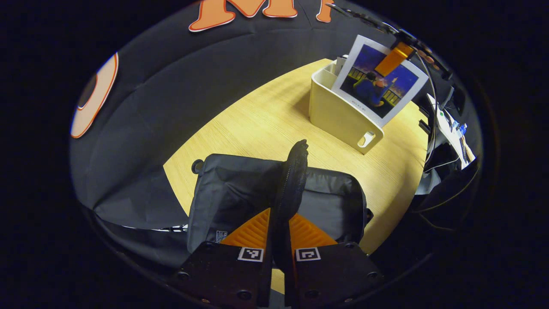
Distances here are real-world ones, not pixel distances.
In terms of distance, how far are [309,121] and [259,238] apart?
440 millimetres

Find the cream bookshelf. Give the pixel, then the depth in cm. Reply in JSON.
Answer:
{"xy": [343, 116], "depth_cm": 30.0}

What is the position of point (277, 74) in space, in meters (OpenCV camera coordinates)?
(0.018, -0.445, 0.542)

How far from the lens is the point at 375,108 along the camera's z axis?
0.762 ft

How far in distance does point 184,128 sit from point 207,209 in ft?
1.14

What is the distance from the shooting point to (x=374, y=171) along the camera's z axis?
1.137ft

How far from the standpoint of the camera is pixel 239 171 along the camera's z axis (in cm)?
31.5

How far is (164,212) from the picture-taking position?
0.49 m

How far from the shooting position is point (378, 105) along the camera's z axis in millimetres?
222

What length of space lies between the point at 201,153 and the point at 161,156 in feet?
0.61

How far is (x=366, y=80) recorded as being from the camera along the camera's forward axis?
20.4 centimetres

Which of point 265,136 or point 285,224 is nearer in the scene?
point 285,224

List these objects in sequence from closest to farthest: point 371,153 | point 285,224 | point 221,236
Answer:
point 285,224 < point 221,236 < point 371,153

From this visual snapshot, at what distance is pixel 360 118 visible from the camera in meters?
0.26

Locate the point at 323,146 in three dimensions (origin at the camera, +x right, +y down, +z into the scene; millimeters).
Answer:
(153, -38, 402)

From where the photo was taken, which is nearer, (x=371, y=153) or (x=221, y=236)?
(x=221, y=236)

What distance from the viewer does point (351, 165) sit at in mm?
366

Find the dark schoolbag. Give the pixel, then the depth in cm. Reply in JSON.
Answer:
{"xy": [240, 192], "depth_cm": 29.1}

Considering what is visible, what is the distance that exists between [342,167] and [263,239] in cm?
35.8
